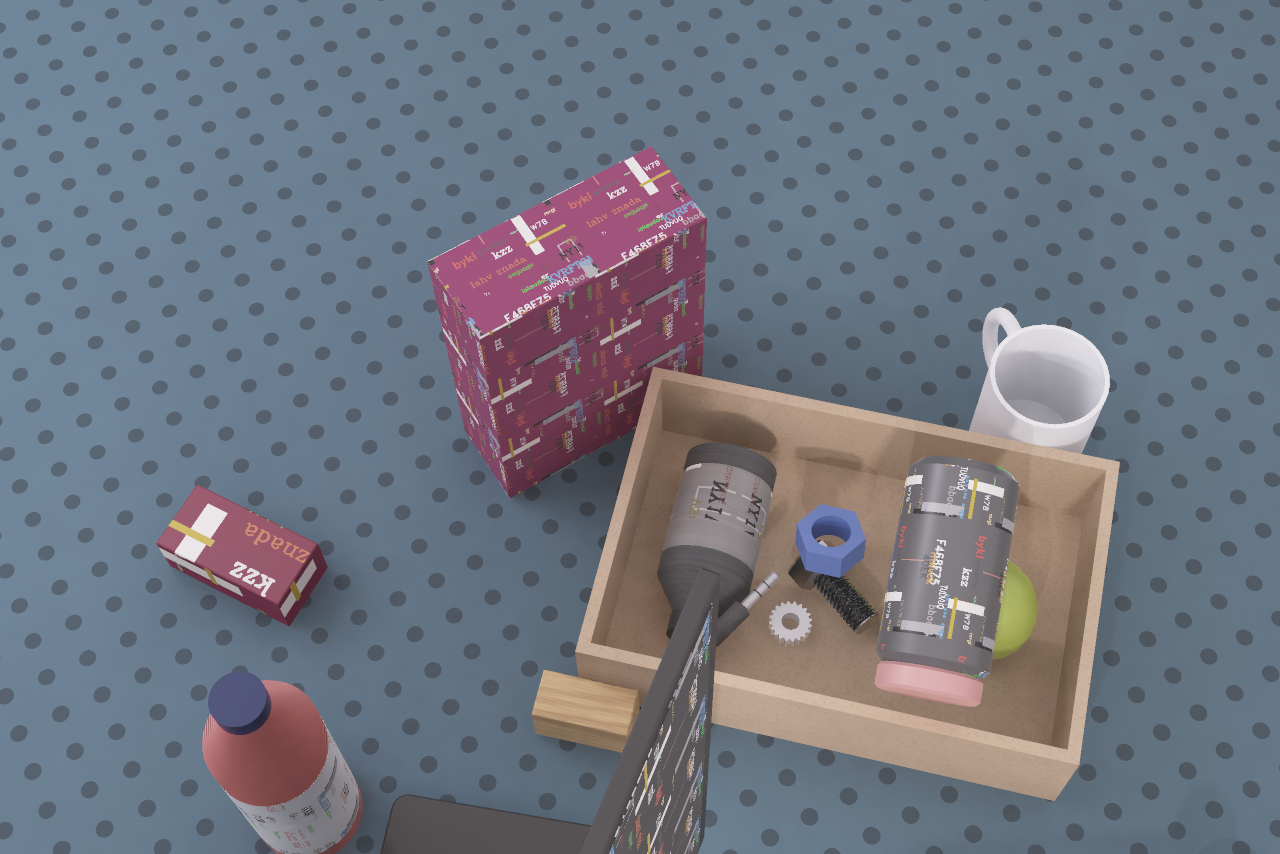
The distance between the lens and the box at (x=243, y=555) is one hundred fourteen centimetres.
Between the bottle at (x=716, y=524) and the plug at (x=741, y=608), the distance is six centimetres.
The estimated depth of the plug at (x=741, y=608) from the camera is one hundred ten centimetres.
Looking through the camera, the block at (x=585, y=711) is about one hundred nine centimetres away.
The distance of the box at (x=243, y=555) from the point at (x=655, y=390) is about twenty-eight centimetres.
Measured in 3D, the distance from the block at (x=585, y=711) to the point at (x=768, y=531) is eighteen centimetres.
